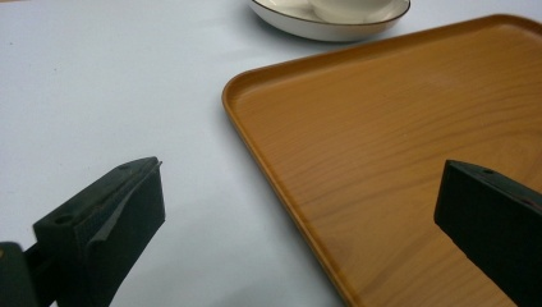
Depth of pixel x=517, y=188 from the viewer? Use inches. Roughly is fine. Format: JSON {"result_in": 3}
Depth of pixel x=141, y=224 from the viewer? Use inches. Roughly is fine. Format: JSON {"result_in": 3}
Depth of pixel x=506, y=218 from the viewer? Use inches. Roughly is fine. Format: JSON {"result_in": 3}
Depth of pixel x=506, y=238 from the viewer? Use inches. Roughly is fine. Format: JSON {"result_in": 3}
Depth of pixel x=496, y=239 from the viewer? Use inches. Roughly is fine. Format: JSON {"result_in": 3}
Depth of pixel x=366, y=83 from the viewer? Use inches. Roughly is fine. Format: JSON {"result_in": 11}
